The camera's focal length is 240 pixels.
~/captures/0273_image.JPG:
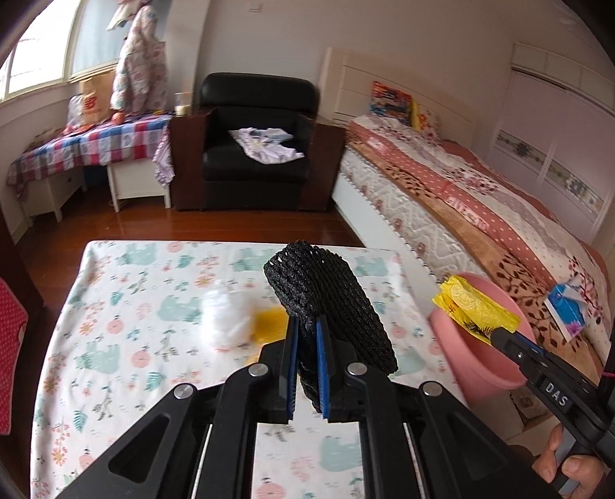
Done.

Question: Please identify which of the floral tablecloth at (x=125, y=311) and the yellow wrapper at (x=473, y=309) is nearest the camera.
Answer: the yellow wrapper

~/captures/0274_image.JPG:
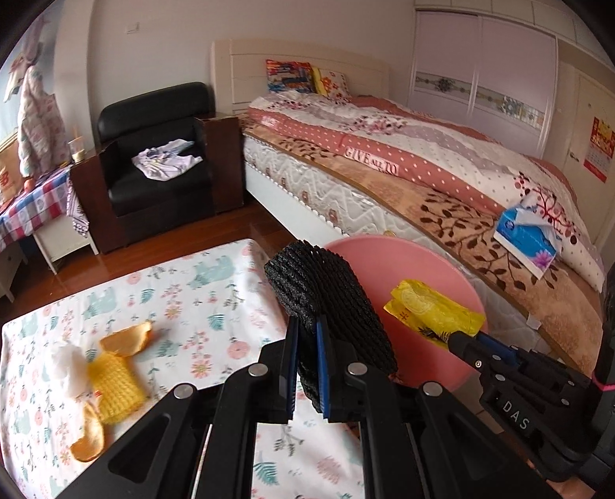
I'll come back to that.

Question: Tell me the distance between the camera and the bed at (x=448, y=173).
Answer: 461 mm

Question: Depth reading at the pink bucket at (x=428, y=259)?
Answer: 307 mm

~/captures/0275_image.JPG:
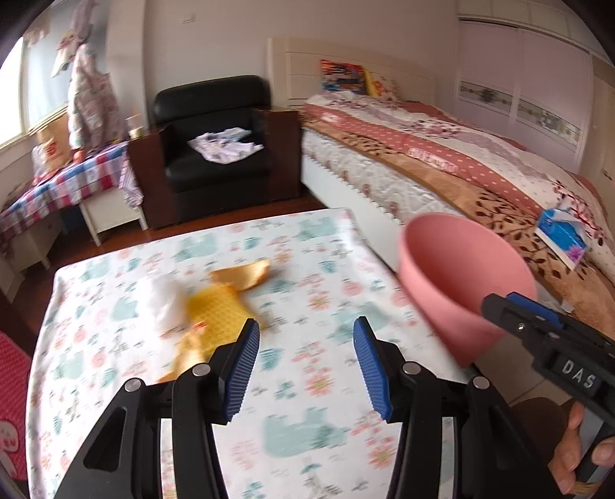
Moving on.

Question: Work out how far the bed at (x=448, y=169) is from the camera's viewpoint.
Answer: 577 mm

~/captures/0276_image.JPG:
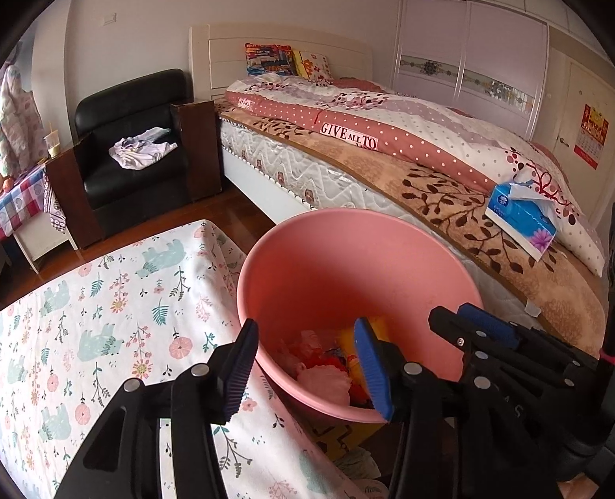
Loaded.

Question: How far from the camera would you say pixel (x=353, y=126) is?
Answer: 534 mm

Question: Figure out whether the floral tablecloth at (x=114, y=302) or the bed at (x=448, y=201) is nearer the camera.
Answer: the floral tablecloth

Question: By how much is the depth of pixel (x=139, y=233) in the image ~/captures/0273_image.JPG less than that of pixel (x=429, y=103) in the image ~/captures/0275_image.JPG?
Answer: 959 mm

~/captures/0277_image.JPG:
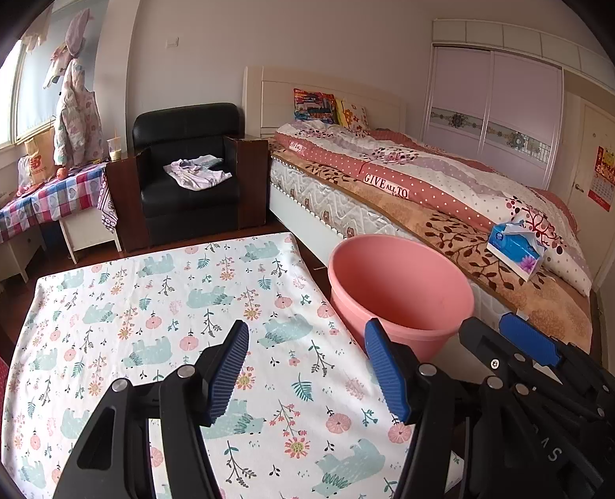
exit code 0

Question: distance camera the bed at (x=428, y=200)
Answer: 613 mm

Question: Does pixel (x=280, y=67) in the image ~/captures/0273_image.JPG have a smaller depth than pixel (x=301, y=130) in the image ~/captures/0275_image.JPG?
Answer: no

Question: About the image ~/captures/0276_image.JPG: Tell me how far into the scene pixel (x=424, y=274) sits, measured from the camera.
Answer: 266 mm

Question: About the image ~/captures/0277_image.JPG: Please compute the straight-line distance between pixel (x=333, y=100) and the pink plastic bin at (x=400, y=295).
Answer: 1936 mm

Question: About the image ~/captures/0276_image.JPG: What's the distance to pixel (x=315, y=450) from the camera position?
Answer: 125 mm

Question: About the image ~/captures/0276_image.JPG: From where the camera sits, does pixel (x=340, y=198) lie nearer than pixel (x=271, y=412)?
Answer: no

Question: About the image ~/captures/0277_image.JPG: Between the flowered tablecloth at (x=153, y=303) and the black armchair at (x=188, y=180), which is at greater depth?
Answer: the black armchair

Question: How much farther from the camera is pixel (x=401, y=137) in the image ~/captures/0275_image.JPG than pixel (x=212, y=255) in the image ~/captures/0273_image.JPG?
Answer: 401 mm

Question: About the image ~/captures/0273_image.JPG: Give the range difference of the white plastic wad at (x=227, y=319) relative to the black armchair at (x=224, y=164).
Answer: -893 mm

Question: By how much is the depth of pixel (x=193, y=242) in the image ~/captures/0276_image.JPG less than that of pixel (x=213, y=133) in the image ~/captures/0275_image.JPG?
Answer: 981 mm

